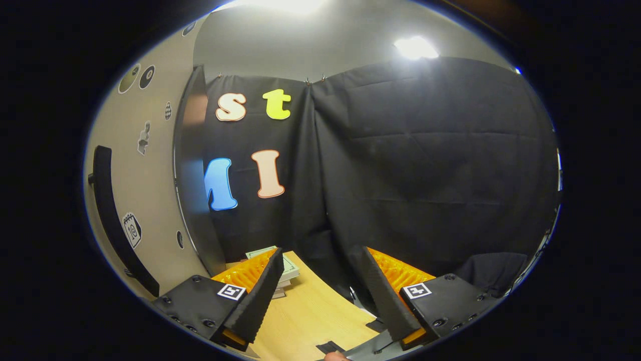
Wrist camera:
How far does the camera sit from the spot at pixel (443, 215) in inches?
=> 21.4 in
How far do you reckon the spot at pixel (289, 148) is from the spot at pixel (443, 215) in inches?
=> 38.1 in
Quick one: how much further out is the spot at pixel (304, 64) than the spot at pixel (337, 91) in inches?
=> 6.8 in
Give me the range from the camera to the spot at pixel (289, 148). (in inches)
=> 38.9 in
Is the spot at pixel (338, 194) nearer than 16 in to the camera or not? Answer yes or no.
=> no
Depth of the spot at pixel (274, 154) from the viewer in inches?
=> 36.6 in
